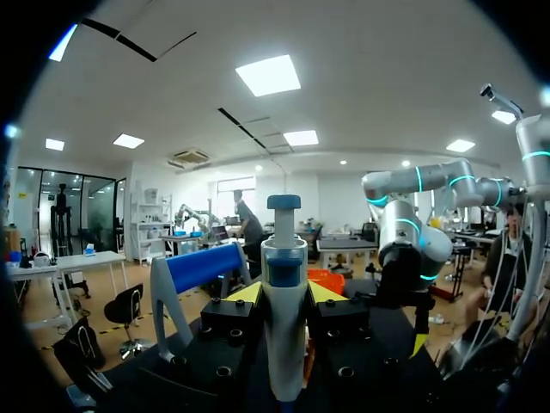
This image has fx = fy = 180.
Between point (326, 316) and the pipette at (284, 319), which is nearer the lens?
point (326, 316)
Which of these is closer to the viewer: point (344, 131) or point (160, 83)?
point (160, 83)
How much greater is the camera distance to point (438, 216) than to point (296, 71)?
~9.6 ft
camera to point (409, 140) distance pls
~9.7 ft
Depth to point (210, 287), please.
~7.9 ft
